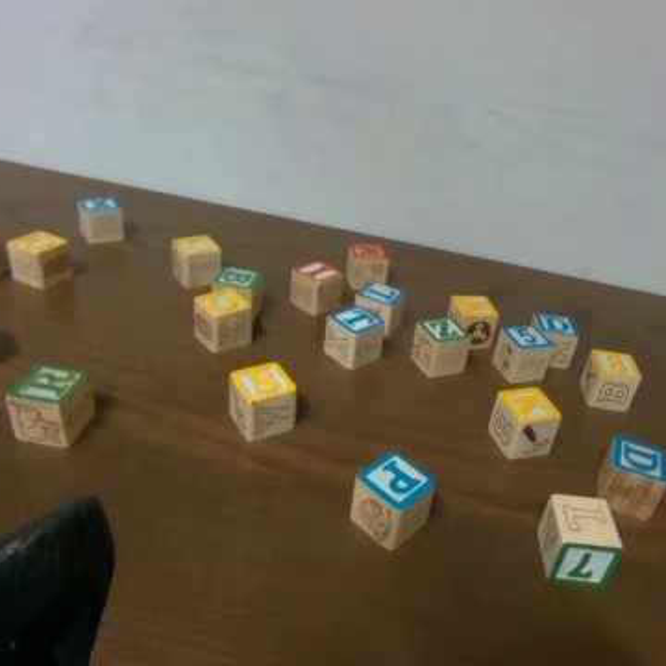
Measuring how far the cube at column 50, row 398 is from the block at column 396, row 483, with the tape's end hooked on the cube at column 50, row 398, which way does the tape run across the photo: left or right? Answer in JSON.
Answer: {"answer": "right"}
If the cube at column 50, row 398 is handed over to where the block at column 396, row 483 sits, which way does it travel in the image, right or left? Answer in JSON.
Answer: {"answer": "right"}
